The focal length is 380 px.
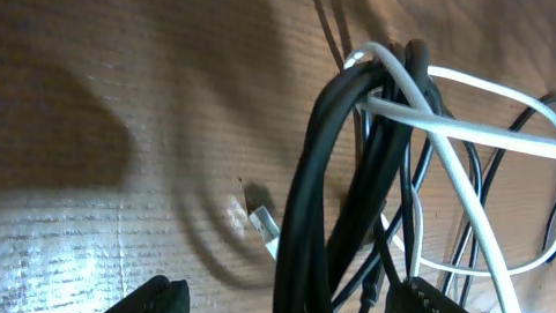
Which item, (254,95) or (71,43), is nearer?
(71,43)

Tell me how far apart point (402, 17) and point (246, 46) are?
0.080 metres

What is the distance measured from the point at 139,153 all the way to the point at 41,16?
42mm

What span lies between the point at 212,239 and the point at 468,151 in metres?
0.177

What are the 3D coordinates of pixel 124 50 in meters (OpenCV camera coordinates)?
(-0.042, -0.029, 0.103)

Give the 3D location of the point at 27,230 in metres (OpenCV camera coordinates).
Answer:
(-0.068, 0.020, 0.102)

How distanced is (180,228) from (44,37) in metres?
0.069

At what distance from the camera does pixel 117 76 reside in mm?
104

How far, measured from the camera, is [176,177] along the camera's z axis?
0.123m

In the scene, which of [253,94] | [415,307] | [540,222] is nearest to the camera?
[415,307]

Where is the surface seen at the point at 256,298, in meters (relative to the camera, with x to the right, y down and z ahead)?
(-0.009, 0.062, 0.162)

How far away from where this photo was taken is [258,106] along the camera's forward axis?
13.3 centimetres

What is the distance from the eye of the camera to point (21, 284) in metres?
0.105

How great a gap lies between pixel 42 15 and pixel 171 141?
4.6cm

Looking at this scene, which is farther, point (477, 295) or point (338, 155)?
point (477, 295)

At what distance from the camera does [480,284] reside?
1.065ft

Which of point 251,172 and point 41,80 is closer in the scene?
point 41,80

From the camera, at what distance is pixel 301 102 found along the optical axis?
5.68 inches

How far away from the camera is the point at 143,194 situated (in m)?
0.118

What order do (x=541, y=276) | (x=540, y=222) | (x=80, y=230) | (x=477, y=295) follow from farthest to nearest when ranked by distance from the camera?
(x=541, y=276), (x=540, y=222), (x=477, y=295), (x=80, y=230)

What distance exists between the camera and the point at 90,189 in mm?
108

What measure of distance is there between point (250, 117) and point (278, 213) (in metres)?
0.044

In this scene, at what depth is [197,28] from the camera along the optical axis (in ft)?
0.370
